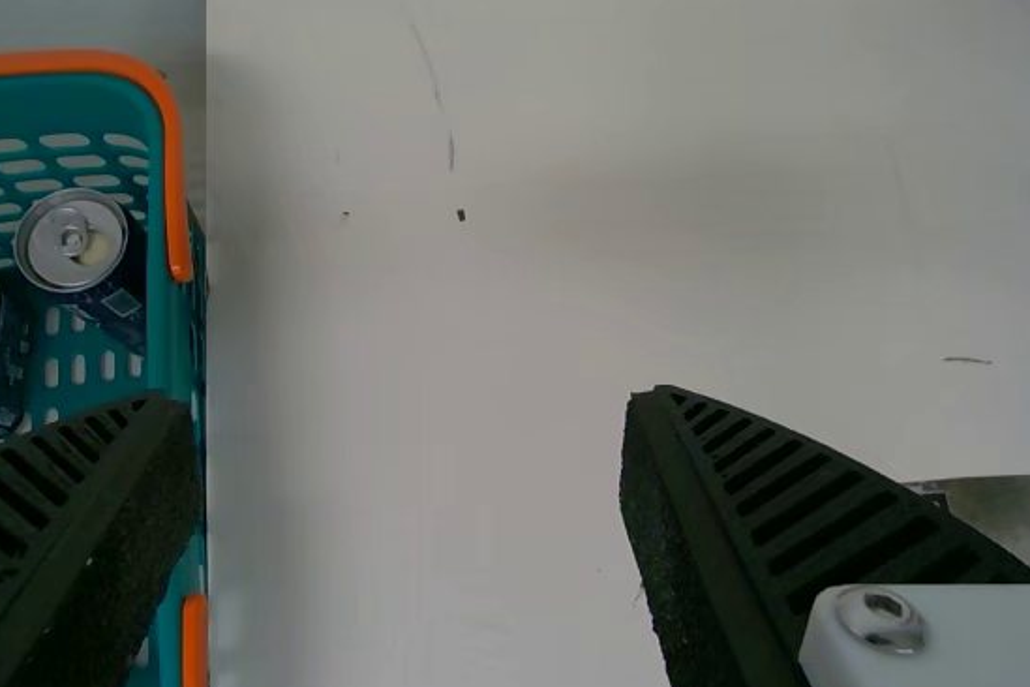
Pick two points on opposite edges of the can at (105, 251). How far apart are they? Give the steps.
Actual span ≈ 5.4 cm
Endpoints: (67, 308), (130, 215)
Span in the image = √((130 − 67)² + (308 − 215)²) = 112 px
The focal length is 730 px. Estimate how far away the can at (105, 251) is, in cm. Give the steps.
Depth = focal length × actual span / span in the image = 730 × 5.4 / 112 = 35.2 cm
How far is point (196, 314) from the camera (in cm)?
32.6
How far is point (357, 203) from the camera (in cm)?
37.0
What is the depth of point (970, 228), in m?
0.370
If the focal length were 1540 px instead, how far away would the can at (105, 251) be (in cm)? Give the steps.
Depth = focal length × actual span / span in the image = 1540 × 5.4 / 112 = 74.2 cm
